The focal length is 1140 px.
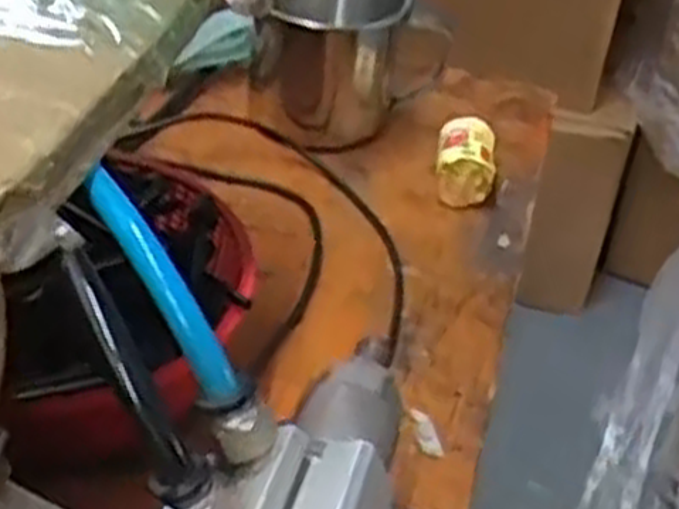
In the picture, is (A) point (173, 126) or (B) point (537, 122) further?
(B) point (537, 122)

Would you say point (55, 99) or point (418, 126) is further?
point (418, 126)

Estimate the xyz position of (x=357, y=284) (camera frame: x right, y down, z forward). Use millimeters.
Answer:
(7, 12, 463)

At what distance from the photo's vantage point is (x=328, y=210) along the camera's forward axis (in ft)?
1.637

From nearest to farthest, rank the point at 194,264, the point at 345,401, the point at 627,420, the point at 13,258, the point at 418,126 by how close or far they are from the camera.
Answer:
the point at 13,258, the point at 345,401, the point at 194,264, the point at 418,126, the point at 627,420

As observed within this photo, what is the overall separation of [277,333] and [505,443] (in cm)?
109.0

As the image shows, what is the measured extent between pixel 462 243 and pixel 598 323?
1012 millimetres

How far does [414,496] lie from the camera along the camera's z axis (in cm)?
37.5

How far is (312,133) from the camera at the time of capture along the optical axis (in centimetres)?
52.8

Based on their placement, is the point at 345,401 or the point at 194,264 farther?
the point at 194,264

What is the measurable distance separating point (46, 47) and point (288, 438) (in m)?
0.118

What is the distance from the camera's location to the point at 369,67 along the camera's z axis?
21.14 inches

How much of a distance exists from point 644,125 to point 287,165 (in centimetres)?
104.4

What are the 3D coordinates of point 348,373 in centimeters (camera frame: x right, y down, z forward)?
(0.2, 3.2, 31.1)

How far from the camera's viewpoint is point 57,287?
1.169ft

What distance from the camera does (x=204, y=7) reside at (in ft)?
1.098

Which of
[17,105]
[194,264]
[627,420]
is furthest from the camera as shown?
[627,420]

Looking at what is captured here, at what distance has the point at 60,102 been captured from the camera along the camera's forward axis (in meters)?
0.270

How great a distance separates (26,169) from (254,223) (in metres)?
0.239

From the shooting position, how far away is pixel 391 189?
0.516 m

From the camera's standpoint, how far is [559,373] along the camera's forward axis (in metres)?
1.460

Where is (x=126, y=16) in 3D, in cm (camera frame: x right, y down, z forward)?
(-5.8, -6.5, 30.8)

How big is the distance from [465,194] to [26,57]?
26.2cm
